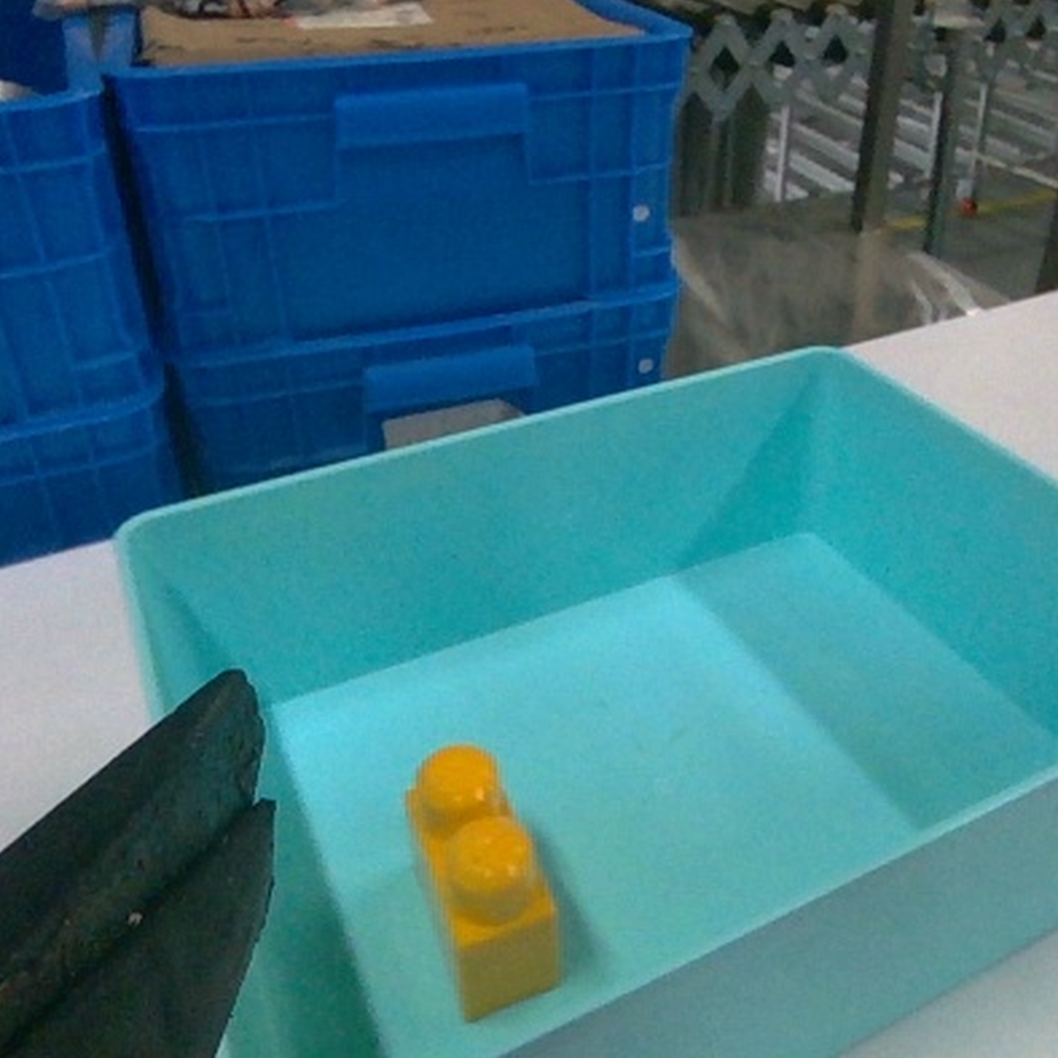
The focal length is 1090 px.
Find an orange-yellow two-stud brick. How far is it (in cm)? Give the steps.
Location: (482, 911)
Endpoints: (453, 748), (520, 999)
Apparent span = sqrt((520 - 453)^2 + (999 - 748)^2) = 260 px
Physical span ≈ 7.5 cm
Distance from the camera = focal length * physical span / apparent span = 1090 * 7.5 / 260 = 31.4 cm
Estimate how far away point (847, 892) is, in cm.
24.3
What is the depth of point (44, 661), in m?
0.46
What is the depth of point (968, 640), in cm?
44.9
